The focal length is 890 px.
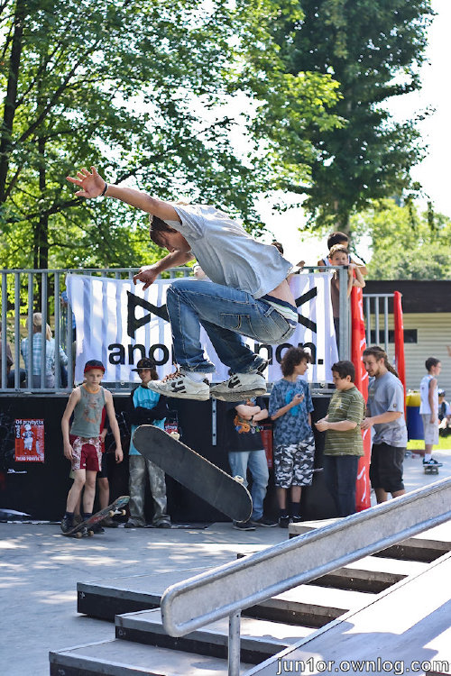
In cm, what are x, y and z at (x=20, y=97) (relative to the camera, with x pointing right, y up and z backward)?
(-454, 532, -1966)

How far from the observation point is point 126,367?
10953 mm

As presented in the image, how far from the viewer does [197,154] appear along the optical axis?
1959 cm

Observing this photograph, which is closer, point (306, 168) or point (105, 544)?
point (105, 544)

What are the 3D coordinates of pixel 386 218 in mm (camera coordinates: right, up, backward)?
(12839, 9530, -70812)

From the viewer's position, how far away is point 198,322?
221 inches

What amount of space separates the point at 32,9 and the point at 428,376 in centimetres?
1044

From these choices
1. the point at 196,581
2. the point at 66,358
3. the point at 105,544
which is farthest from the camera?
the point at 66,358

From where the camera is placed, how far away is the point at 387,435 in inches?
388

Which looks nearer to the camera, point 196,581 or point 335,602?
point 196,581

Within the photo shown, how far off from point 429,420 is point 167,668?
12080mm

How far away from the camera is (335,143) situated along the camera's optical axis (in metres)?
32.2

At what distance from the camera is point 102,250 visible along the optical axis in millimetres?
20312

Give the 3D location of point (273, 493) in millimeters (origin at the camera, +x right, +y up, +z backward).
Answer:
(611, -1970, -11242)

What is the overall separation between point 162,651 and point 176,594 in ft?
6.95

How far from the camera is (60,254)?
74.3 ft

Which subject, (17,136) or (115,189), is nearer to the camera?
(115,189)

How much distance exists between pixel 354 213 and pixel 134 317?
25.5 metres

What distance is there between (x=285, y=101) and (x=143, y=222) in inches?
170

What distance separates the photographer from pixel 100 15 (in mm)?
17641

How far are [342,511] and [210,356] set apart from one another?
2.49m

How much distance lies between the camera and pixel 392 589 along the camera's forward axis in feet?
15.9

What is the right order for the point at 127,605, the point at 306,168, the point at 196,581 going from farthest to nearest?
1. the point at 306,168
2. the point at 127,605
3. the point at 196,581
